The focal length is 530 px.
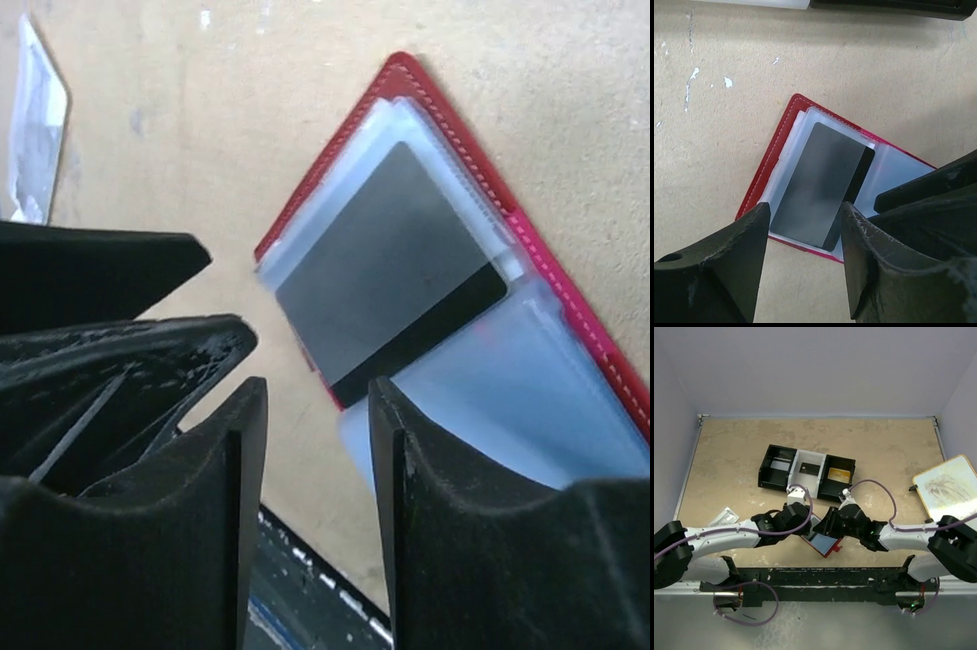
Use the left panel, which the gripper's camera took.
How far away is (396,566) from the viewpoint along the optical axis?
10.6 cm

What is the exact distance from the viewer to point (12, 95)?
436mm

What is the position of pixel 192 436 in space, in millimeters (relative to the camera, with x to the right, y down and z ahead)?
(-25, 21, 99)

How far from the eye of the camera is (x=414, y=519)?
0.276ft

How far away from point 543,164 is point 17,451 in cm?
14.7

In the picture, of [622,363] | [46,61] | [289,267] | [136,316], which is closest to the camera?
[622,363]

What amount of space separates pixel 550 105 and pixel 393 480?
0.097 metres

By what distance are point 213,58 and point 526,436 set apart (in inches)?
7.64

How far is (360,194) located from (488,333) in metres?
0.059

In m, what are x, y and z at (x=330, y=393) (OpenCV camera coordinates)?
(0.002, 0.026, 0.204)

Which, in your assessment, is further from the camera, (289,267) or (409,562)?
(289,267)

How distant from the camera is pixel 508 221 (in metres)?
0.140

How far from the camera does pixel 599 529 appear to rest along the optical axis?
0.035 m

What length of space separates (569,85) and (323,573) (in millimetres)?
220

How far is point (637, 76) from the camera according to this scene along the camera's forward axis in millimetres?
115

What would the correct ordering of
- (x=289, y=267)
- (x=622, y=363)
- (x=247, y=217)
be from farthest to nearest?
(x=247, y=217), (x=289, y=267), (x=622, y=363)

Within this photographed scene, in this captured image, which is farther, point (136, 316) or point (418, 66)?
point (136, 316)

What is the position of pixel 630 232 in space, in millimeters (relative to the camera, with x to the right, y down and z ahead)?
(71, -21, 123)

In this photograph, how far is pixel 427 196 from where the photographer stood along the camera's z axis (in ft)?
0.493

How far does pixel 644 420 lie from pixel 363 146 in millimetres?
107

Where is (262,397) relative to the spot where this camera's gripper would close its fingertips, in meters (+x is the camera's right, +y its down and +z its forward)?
(-0.014, 0.001, -0.011)

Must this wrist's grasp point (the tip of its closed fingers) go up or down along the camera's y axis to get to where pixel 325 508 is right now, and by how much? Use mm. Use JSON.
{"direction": "down", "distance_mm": 65}

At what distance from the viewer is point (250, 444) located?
4.61 inches

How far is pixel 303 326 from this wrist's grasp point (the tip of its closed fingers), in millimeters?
59

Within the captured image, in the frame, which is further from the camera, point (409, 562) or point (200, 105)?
point (200, 105)

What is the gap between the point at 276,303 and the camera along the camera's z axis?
0.230 m

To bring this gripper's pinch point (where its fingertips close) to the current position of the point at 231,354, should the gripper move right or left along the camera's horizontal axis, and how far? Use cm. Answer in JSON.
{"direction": "left", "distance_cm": 2.4}
